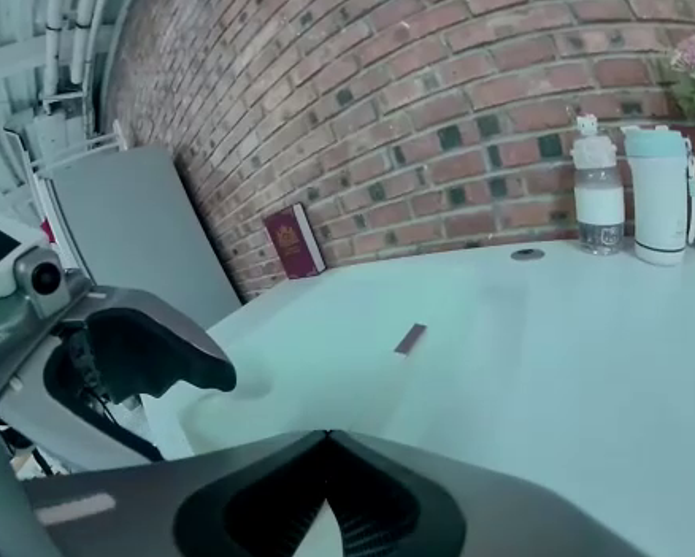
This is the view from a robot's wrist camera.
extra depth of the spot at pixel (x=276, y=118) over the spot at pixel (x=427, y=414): 0.430 metres
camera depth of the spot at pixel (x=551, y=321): 0.208 metres
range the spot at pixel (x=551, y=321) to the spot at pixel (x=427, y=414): 0.168 metres
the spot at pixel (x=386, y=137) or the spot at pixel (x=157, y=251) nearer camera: The spot at pixel (x=386, y=137)
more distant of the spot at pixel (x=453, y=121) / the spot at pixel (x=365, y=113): The spot at pixel (x=365, y=113)
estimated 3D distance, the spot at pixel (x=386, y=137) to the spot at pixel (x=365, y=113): 0.071 metres
